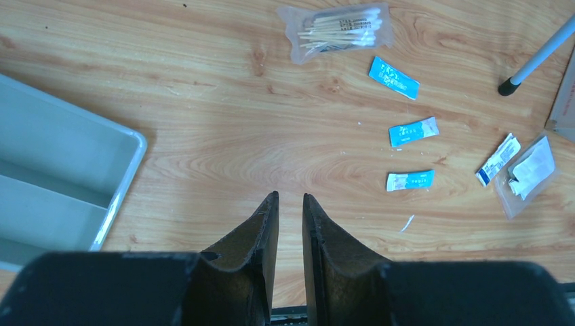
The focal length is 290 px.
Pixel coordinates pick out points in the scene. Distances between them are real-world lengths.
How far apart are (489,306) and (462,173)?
454 millimetres

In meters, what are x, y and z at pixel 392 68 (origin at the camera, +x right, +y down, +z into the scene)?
(0.121, -0.118, 0.354)

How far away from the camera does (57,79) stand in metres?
0.252

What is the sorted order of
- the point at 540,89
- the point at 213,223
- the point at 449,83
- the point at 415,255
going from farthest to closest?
the point at 540,89 > the point at 415,255 > the point at 449,83 > the point at 213,223

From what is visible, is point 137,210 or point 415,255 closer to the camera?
point 137,210

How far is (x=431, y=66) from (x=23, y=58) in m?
0.428

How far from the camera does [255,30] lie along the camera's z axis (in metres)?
0.300

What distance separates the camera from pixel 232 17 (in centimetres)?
29.0

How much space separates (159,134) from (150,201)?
0.068 metres

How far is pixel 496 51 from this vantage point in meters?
0.409

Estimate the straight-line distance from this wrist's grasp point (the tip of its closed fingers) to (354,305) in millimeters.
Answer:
104

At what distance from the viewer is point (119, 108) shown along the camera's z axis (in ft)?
0.889

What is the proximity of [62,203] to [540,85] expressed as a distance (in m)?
0.644

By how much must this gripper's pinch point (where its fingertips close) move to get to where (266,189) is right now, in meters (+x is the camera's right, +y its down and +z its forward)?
(-0.028, 0.009, 0.182)

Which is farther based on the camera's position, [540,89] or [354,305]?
[540,89]

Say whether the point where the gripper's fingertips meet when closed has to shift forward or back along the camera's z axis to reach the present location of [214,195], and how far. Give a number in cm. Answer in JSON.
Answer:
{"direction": "forward", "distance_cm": 16.4}

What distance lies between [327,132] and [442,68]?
184 mm

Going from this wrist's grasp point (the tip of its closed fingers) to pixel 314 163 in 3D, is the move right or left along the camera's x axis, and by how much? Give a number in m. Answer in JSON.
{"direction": "right", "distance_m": 0.026}

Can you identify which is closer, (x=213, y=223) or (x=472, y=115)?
(x=213, y=223)

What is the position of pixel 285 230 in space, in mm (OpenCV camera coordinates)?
(-9, 76, 347)

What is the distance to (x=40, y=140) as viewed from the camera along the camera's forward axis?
25.3cm

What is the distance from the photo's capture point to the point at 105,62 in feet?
0.858

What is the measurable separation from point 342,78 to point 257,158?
5.31 inches

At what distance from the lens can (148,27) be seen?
26.8cm

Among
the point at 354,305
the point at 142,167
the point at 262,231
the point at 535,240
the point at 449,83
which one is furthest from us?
the point at 535,240

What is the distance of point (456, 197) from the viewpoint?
428 millimetres

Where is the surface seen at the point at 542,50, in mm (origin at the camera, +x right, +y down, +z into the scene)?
(292, -134, 339)
